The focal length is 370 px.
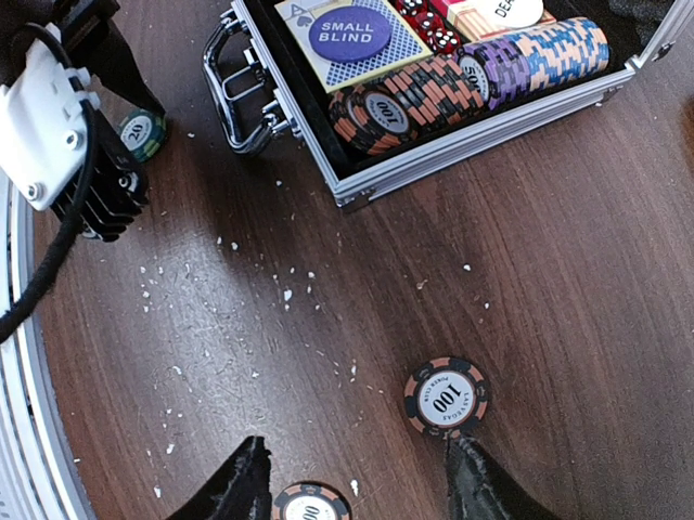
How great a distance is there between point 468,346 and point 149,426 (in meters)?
0.181

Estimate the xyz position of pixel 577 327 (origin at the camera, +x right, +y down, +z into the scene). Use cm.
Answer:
(11.9, 3.7, 16.7)

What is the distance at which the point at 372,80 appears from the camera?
0.587ft

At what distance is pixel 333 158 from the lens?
16.1 cm

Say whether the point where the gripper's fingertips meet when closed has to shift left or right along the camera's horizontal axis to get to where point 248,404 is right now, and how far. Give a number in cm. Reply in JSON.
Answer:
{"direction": "left", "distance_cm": 5.4}

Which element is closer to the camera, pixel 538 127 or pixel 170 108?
pixel 538 127

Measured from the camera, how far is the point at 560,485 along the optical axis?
0.149 m

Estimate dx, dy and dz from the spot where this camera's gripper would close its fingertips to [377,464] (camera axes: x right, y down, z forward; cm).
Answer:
(1.1, 4.7, 6.9)

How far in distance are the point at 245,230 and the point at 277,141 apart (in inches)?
2.16

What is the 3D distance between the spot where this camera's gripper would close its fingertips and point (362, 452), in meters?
0.082

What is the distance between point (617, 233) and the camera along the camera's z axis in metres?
0.175

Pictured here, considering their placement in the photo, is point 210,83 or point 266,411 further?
point 210,83

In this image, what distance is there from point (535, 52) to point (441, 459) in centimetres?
21.2

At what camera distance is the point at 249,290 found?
18.5 cm

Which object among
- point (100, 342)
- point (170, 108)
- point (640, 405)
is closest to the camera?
point (640, 405)

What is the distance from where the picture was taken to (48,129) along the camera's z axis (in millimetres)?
97

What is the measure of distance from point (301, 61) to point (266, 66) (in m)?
0.021

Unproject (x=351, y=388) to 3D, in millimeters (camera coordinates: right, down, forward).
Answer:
(0, 63, 171)

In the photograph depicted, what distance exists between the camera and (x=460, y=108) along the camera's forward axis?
0.161 metres

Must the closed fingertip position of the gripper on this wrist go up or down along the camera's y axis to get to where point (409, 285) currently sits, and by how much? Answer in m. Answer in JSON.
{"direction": "up", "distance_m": 0.041}

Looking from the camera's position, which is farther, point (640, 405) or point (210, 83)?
point (210, 83)

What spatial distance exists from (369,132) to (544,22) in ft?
0.483

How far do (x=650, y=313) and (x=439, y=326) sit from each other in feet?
0.429

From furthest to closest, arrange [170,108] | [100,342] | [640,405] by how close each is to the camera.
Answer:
[170,108], [100,342], [640,405]

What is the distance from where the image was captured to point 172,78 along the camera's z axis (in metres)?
0.222

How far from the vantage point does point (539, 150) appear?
189 mm

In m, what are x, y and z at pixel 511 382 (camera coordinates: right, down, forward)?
(0.079, 0.063, 0.164)
